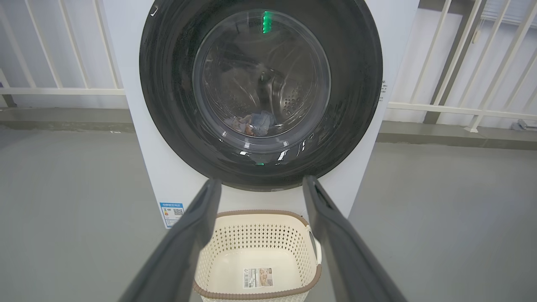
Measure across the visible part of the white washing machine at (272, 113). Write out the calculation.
Real span ≈ 57.7 cm
Edge pixels: (131, 113), (383, 113)
Span in the image = 383 − 131 = 252 px
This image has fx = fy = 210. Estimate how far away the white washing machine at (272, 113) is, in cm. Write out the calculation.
Distance from the camera = focal length × real span / span in the image = 210 × 57.7 / 252 = 48.1 cm
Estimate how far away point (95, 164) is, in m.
0.931
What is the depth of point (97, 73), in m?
1.112
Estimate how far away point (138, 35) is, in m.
0.377
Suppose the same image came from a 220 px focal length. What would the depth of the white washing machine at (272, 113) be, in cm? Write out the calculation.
Distance from the camera = focal length × real span / span in the image = 220 × 57.7 / 252 = 50.4 cm
